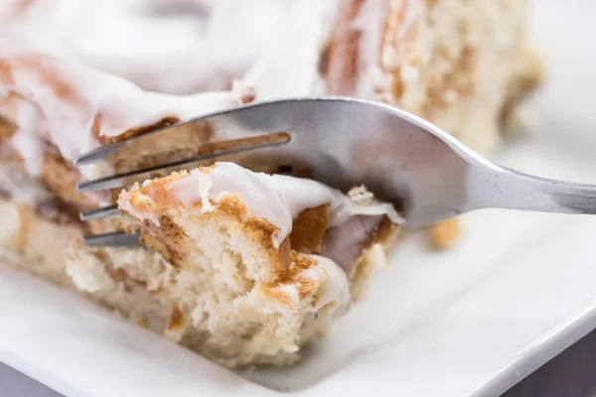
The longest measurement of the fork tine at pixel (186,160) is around 4.3 centimeters.
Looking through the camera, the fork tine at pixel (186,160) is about 21.9 centimeters away.
